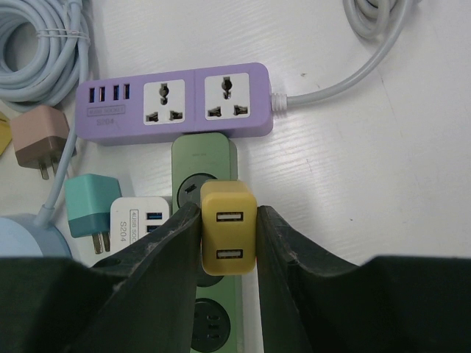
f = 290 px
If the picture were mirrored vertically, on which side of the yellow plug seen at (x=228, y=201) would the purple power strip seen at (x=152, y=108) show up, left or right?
left

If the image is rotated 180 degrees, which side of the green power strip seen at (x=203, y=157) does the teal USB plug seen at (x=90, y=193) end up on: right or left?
right

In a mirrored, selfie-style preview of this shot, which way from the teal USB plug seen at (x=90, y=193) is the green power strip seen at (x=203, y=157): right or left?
left

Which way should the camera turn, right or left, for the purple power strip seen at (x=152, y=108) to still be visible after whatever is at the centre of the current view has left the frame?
left

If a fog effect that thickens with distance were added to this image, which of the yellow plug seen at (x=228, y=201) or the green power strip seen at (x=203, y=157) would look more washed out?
the green power strip

